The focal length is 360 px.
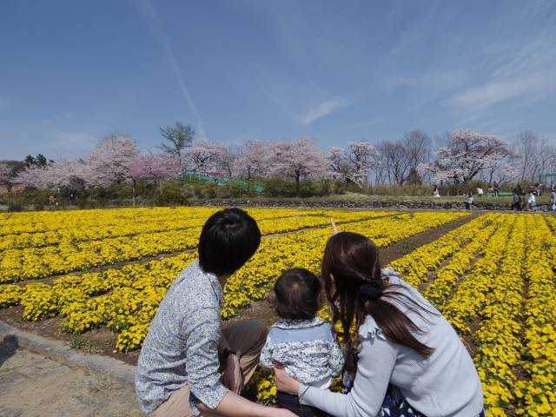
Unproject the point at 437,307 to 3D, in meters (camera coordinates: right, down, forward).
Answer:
(2.19, 1.36, 4.95)

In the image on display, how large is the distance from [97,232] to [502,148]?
147 ft

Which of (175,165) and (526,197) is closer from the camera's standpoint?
(526,197)

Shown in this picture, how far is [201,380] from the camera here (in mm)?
1907

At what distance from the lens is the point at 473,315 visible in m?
4.65

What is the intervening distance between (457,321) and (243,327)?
9.06ft

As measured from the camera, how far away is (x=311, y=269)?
6973 mm

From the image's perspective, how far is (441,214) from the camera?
1914cm

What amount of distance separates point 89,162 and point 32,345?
154ft

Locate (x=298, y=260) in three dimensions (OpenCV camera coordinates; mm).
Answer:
(437, 1106, 7688)

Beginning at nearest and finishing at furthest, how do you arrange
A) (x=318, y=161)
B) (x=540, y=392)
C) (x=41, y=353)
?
1. (x=540, y=392)
2. (x=41, y=353)
3. (x=318, y=161)

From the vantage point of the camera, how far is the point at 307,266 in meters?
7.21

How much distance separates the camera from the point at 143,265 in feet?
24.6

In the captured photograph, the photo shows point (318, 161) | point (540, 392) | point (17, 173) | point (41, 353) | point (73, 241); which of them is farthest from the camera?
point (17, 173)

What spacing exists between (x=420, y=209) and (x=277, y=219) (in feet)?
38.4

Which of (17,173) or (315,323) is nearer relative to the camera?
(315,323)

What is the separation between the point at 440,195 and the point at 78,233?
101 feet

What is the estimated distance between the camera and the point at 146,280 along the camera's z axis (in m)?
6.16

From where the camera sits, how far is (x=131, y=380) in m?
3.37

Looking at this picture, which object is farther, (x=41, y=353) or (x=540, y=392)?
(x=41, y=353)

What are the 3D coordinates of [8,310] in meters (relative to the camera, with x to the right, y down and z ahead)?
(-3.92, 1.48, 5.22)

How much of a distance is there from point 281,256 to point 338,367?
19.4ft

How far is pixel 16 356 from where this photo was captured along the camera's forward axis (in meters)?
4.03
